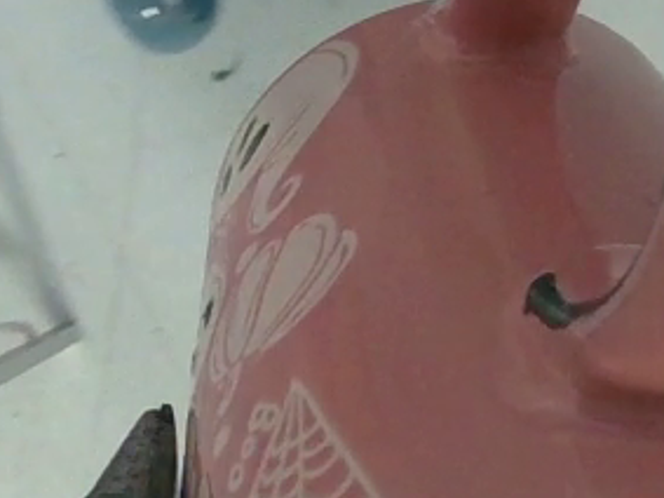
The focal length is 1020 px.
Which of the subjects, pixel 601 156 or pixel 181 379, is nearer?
pixel 601 156

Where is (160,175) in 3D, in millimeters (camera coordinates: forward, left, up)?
(356, 61, 26)

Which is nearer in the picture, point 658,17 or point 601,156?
point 601,156

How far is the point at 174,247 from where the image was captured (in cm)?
36.0

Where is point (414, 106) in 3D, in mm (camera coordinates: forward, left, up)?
(126, -10, 17)

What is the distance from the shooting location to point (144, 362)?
0.375 metres

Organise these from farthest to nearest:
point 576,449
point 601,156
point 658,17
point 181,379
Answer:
point 181,379 > point 658,17 > point 601,156 > point 576,449

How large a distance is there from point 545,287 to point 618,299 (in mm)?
13

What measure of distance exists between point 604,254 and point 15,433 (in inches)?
13.57

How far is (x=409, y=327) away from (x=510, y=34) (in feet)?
0.183

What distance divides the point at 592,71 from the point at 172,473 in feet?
0.239

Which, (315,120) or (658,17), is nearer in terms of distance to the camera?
(315,120)

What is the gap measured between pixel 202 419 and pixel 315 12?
240 mm

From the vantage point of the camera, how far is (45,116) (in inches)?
14.24

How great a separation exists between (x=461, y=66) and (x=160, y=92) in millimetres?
230

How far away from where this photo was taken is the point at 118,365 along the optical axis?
0.378 meters

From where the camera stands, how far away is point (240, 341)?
0.360 feet

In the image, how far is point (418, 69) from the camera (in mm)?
134

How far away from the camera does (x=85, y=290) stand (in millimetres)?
374

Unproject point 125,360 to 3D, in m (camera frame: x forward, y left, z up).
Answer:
(0.376, 0.079, -0.042)

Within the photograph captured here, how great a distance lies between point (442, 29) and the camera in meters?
0.139

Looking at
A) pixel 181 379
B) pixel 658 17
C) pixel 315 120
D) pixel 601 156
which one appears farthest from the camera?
pixel 181 379

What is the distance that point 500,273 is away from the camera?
3.76 inches
